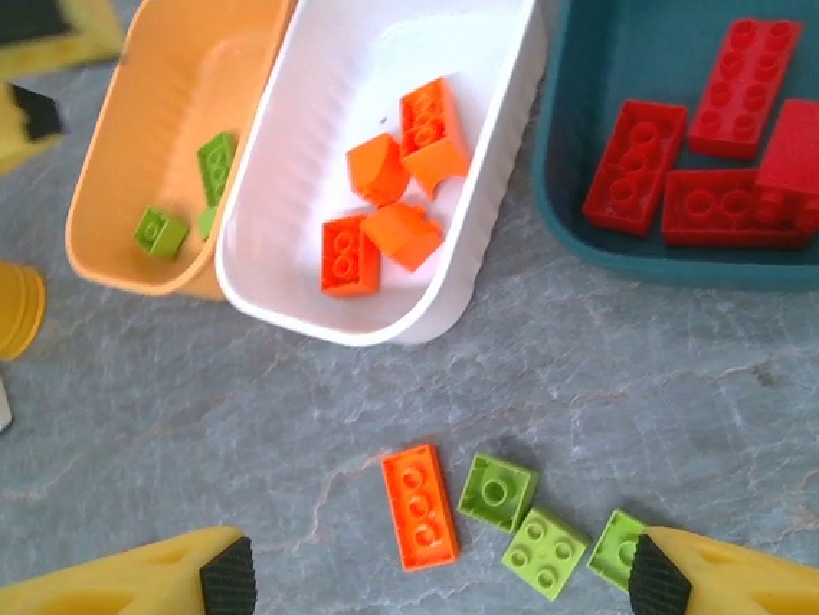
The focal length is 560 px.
Is the gripper positioned left of the loose bricks? yep
Picture-wise, is the loose bricks up or down from the white tub at pixel (441,295)? down
Would moving the gripper ahead by 500 millimetres leave its fingertips short of the white tub at pixel (441,295)? nope
If we drive the gripper forward 400 millimetres, do the fingertips go past the point where they'd be even with the loose bricks? yep
